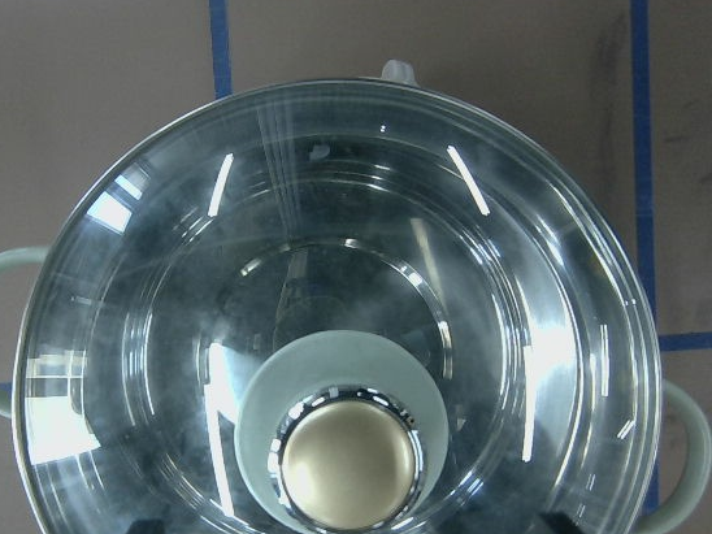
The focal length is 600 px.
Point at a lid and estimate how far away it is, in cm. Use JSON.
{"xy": [182, 326], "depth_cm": 27.6}
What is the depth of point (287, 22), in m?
0.344
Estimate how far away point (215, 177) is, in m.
0.242
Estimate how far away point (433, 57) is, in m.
0.345
